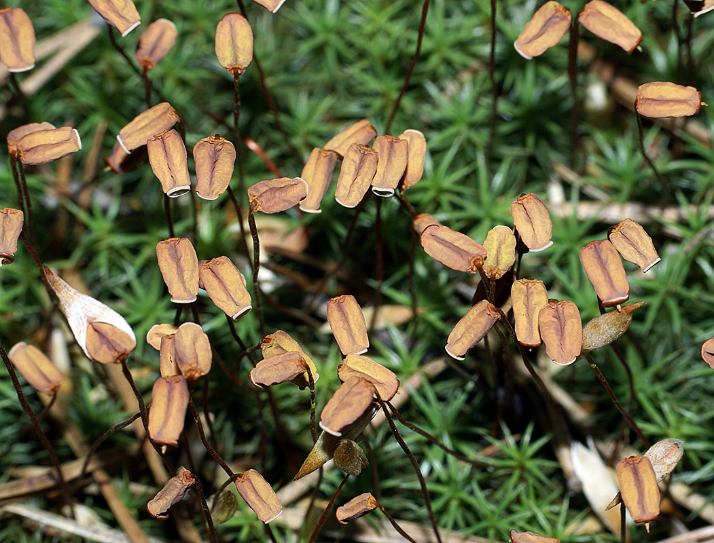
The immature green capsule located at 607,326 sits 7.0 centimeters from the camera.
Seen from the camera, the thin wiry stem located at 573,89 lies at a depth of 8.6 centimeters.
